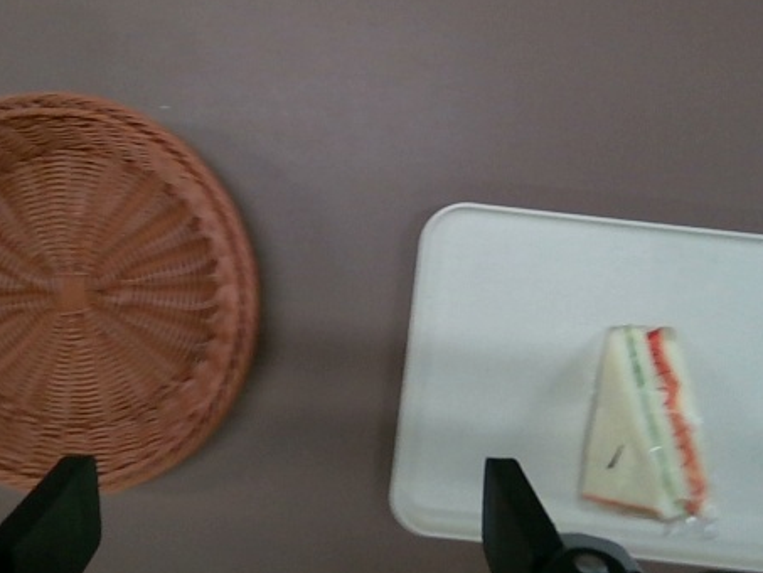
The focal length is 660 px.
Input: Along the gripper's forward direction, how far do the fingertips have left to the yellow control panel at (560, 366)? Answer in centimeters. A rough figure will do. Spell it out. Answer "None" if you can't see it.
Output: None
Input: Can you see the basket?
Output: yes
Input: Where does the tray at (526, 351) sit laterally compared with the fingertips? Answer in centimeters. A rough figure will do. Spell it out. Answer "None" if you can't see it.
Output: right: sixteen centimetres
